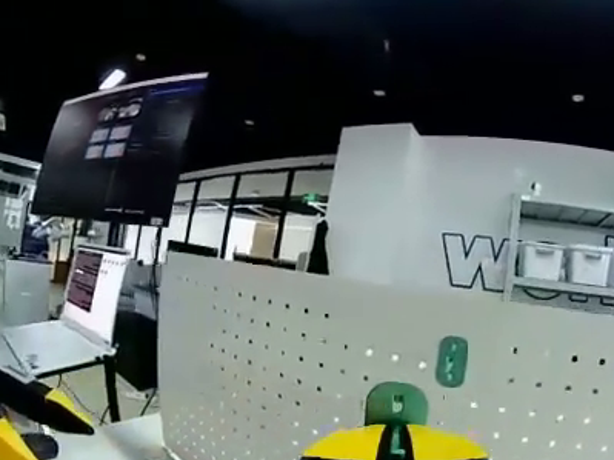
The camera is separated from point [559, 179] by 212 cm.
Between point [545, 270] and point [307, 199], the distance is 302 cm.
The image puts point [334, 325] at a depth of 31 cm.
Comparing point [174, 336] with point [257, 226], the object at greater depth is point [257, 226].
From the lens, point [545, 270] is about 162 cm away.
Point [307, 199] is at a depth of 419 cm.
